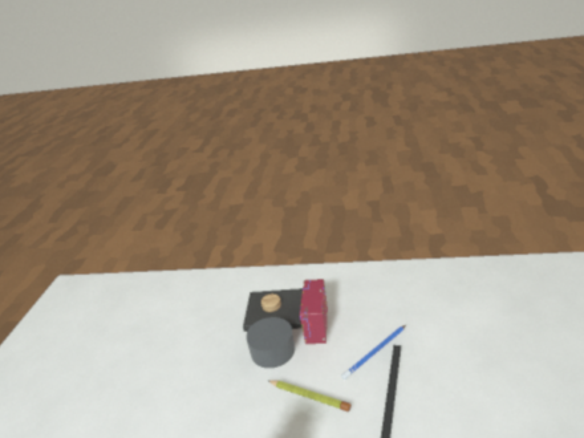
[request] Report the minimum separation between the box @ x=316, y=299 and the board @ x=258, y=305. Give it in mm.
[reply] 6 millimetres.
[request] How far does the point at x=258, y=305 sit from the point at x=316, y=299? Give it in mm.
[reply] 101 millimetres.
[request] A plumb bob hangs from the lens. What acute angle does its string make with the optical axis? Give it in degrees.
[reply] 60°.
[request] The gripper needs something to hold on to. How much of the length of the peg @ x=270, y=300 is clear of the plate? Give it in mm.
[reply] 9 millimetres.
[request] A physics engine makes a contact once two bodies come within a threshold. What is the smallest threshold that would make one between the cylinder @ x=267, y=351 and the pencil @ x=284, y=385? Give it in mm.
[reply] 21 millimetres.
